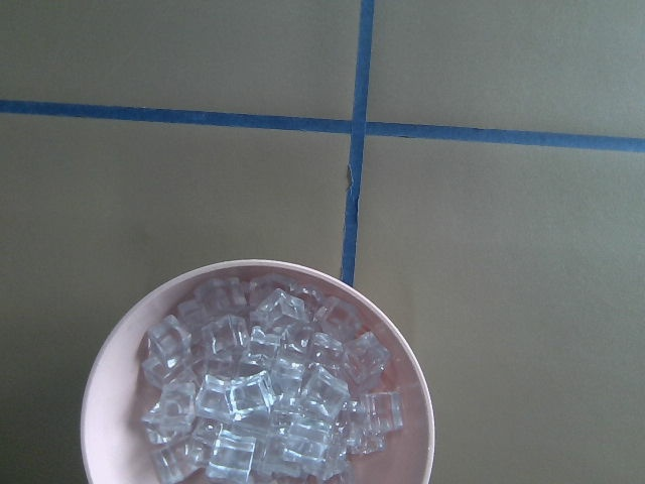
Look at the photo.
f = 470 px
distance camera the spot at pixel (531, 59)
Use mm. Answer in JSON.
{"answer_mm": 347}
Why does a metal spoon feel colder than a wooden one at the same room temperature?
Metal conducts heat away from your hand faster than wood does.
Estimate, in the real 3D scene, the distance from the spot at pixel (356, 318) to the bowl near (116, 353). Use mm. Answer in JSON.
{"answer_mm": 148}
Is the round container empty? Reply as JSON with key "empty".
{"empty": false}
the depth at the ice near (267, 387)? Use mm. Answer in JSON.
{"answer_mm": 302}
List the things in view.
Pink bowl, clear cubes, blue tape lines
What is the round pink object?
It is a bowl.
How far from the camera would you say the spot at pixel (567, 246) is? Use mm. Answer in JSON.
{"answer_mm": 350}
